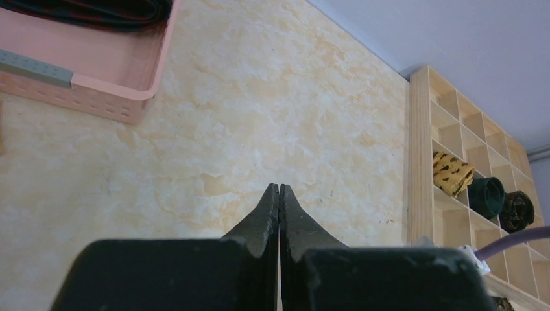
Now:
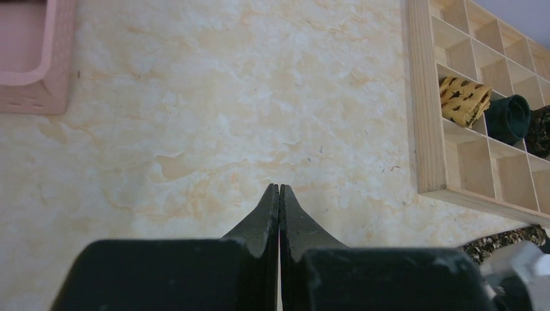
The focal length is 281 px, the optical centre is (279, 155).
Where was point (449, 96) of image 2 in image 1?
[440, 168]
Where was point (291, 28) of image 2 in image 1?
[319, 89]
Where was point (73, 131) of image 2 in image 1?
[141, 139]
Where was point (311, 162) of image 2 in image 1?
[322, 202]
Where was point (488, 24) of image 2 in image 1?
[474, 114]
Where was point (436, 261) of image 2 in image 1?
on the gripper
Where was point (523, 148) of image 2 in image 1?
[497, 224]
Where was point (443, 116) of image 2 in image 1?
[434, 184]
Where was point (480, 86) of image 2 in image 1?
[466, 164]
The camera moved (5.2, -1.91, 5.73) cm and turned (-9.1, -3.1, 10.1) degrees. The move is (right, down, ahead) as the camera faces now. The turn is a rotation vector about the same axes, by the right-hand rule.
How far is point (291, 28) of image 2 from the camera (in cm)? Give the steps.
In image 1: (319, 89)
Lens distortion: small
Corrected for the turn = (319, 89) rotated by (9.1, 3.1, -10.1) degrees = (320, 31)
Shift in x = 320 - 291 = 29 px
Pixels from centre = 320 - 279 = 41 px
Depth = (focal length * move right - pixels from centre * move ahead) / shift = (281 * 5.2 - 41 * 5.73) / 29 = (1461.2 - 234.93) / 29 = 1226.27 / 29 = 42.3 cm
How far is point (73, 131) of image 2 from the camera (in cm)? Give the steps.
In image 1: (141, 139)
Lens distortion: small
Corrected for the turn = (141, 139) rotated by (9.1, 3.1, -10.1) degrees = (153, 118)
Shift in x = 153 - 73 = 80 px
Pixels from centre = 153 - 279 = -126 px
Depth = (focal length * move right - pixels from centre * move ahead) / shift = (281 * 5.2 - (-126) * 5.73) / 80 = (1461.2 - (-721.98)) / 80 = 2183.18 / 80 = 27.3 cm
